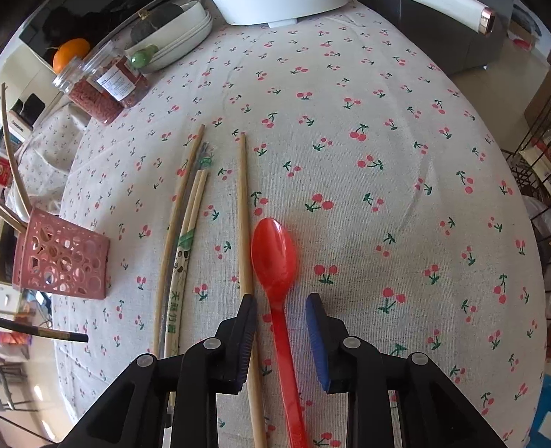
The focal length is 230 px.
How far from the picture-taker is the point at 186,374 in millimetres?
58

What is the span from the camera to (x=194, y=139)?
19.5 centimetres

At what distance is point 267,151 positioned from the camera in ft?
0.550

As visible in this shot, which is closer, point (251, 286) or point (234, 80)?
point (251, 286)

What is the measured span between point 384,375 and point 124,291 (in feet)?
0.680

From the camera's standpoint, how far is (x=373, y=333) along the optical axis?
108 millimetres

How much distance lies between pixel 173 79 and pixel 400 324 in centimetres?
38.0

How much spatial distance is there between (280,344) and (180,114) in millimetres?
247

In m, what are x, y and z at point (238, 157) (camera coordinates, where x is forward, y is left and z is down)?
(0.173, 0.029, -0.053)

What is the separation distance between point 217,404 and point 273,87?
0.270 metres

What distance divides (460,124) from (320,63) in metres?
0.146

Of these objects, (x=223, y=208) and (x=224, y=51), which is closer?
(x=223, y=208)

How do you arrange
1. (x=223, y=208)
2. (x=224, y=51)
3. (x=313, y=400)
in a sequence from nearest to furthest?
(x=313, y=400), (x=223, y=208), (x=224, y=51)

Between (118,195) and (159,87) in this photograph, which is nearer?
(118,195)

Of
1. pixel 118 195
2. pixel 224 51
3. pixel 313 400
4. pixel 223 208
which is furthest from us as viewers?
pixel 224 51

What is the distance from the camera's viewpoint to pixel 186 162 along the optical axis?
190 millimetres

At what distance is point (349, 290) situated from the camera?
120mm

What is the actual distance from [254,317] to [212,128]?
0.170 m

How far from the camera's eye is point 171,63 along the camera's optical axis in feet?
0.926

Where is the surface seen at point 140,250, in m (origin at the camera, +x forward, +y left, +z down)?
(0.175, 0.119, 0.021)

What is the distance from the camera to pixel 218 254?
0.151 m

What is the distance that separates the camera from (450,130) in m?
0.130

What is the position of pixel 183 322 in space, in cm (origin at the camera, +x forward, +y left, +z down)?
(14.2, 6.6, 6.9)
